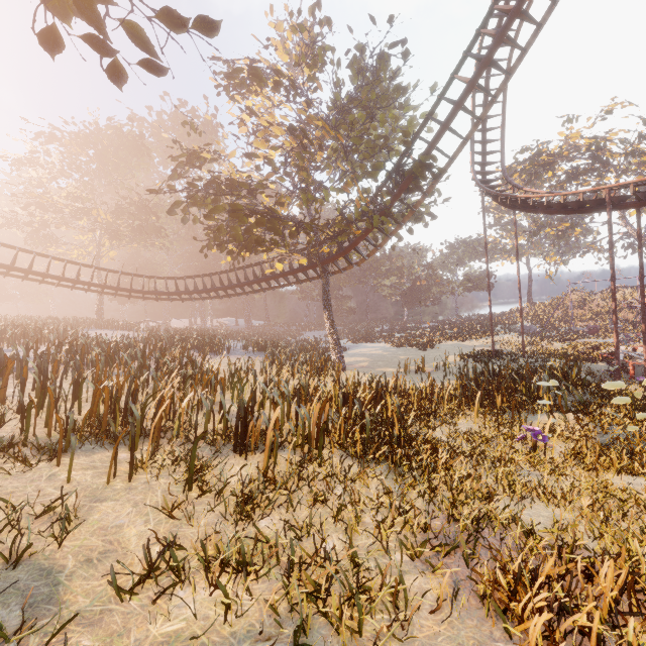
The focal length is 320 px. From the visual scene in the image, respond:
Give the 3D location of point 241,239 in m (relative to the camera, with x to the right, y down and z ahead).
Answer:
(-4.33, -4.44, 17.22)

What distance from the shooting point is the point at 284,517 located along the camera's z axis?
445cm

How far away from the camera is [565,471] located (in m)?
7.05

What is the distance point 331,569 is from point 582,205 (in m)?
20.6

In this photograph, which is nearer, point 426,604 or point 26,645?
point 26,645

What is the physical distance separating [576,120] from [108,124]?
5601cm

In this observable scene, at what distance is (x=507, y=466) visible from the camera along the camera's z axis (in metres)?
7.66

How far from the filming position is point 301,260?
19.6m

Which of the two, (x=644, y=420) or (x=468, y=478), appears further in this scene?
(x=644, y=420)

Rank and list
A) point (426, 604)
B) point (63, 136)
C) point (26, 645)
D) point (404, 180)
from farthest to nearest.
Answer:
point (63, 136) > point (404, 180) > point (426, 604) > point (26, 645)

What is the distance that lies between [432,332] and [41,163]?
51.5 m

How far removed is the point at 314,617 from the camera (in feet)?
9.50

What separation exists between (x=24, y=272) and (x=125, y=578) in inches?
1038

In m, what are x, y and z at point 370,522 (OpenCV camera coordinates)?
(0.66, 2.75, 4.46)

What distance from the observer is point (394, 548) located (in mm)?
3930

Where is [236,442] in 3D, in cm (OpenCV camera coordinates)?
(-173, 239, 646)

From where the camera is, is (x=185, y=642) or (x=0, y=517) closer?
(x=185, y=642)

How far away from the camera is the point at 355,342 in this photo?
40125 mm

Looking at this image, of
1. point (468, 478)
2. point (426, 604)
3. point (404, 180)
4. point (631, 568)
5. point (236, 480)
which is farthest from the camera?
point (404, 180)

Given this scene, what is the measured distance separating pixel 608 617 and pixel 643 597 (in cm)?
76

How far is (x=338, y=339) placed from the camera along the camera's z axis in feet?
68.8

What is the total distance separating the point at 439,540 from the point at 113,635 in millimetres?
3556

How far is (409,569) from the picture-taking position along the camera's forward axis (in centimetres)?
358
